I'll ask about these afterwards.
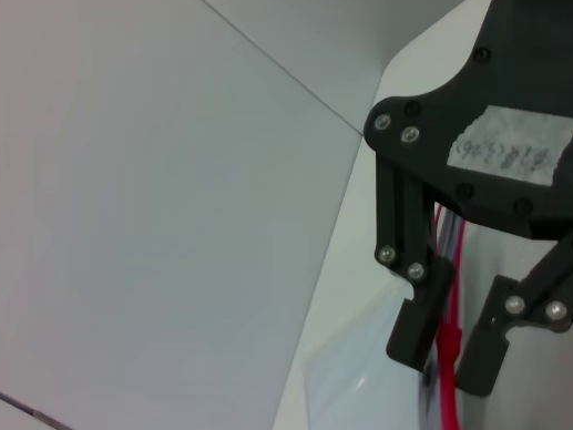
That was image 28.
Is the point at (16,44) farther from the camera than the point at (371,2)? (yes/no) No
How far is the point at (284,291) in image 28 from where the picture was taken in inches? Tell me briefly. Approximately 23.4 inches.
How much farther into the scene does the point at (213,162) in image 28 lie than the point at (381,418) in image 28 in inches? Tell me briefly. Around 6.2 inches, I think.
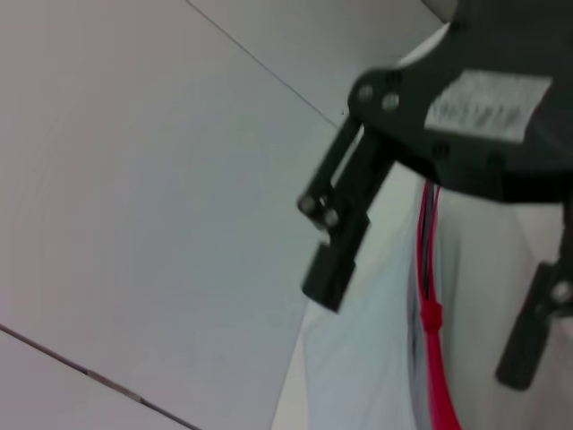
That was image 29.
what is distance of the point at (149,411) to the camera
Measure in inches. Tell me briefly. Maybe 18.4 inches.
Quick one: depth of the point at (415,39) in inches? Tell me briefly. Somewhere near 30.6 inches.
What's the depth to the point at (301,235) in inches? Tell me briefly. Looks like 23.9 inches.
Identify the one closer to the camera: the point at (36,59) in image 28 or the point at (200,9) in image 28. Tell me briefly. It looks like the point at (36,59) in image 28 is nearer.
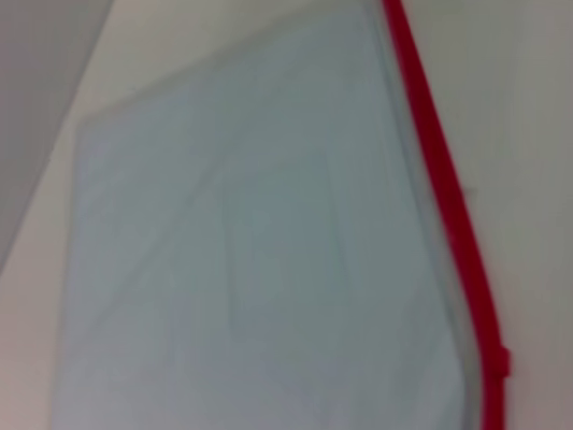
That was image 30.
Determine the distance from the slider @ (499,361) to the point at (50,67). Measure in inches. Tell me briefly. roughly 15.6 inches
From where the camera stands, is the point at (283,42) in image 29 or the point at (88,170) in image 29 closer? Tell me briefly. Should be the point at (88,170) in image 29.
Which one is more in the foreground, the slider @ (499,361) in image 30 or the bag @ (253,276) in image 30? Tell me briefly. the slider
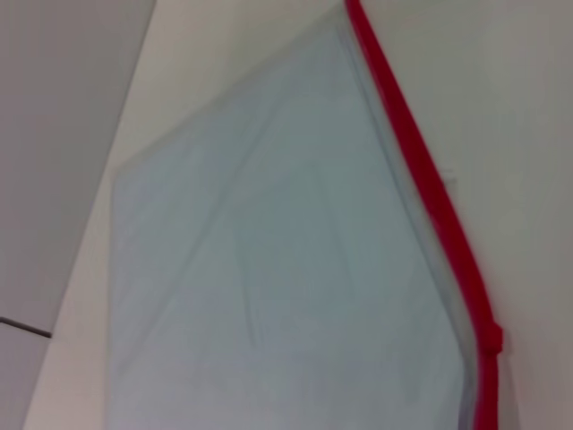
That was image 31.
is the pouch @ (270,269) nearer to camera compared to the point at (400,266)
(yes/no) No
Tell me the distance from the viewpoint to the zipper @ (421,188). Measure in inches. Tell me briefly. It's 10.8 inches away.
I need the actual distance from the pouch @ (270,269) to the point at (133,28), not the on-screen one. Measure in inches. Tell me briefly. They're about 13.8 inches apart.
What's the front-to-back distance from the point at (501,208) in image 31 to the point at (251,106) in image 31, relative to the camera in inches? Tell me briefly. Estimated 6.1 inches.
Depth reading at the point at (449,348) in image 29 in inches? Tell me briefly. That's 14.5 inches.
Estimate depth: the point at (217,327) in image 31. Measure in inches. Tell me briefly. About 12.6 inches.
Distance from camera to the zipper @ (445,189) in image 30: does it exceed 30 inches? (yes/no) No
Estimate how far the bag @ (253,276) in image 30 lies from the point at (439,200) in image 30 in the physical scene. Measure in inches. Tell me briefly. Roughly 4.1 inches in a straight line.
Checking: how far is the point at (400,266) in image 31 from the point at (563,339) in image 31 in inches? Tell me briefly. About 3.0 inches apart.
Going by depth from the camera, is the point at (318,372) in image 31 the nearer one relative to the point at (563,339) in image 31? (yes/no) No
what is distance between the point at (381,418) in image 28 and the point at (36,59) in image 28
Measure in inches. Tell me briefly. I'd say 14.6 inches.
